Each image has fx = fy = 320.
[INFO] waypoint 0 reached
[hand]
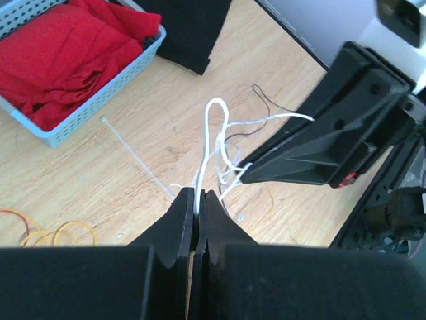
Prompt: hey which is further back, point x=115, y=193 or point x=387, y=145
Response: point x=115, y=193

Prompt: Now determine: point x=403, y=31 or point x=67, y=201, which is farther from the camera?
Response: point x=67, y=201

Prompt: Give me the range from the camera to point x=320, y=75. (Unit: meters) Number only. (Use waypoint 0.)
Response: 0.794

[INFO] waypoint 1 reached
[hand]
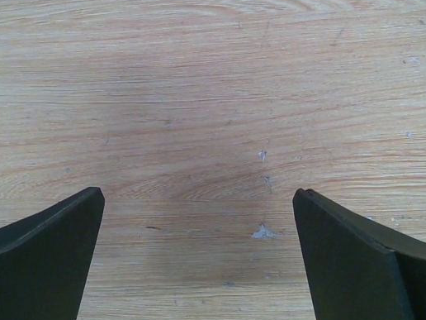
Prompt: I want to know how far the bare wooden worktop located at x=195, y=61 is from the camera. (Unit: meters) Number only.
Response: 0.205

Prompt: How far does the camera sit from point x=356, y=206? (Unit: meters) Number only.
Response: 0.177

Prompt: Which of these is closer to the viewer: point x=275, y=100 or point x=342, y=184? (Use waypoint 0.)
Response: point x=342, y=184

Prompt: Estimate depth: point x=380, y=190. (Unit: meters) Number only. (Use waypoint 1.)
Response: 0.179

